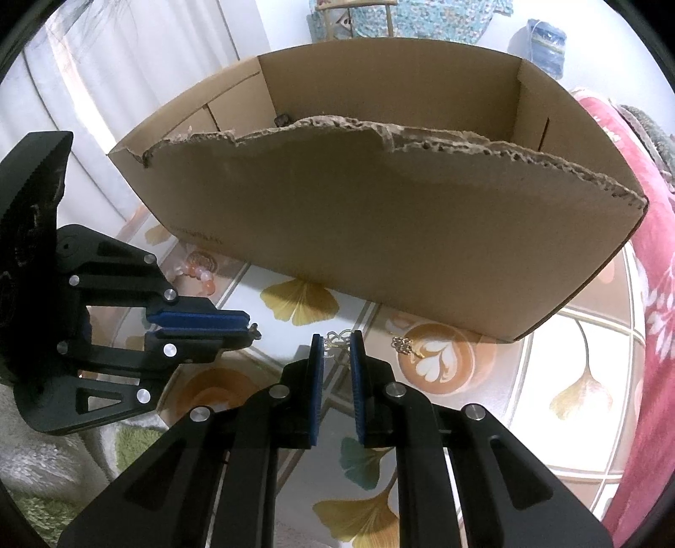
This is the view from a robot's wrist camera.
which of the surface at (338, 133) and the cardboard box located at (379, 236) does the camera see from farther away
=> the cardboard box located at (379, 236)
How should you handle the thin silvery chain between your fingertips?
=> Pinch it gently and lift it slowly so it doesn't snag or slip.
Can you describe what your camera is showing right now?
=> Black gripper jaws with blue pads reach over a tablecloth patterned with leaves and coffee cups, where small pieces of jewelry lie in front of an open cardboard box with a torn edge.
I'd like the distance from the camera to the surface at (451, 255).
=> 8.7 centimeters
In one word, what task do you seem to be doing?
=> Tidying
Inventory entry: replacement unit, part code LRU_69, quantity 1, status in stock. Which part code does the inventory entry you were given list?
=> The entry lists part code LRU_69.
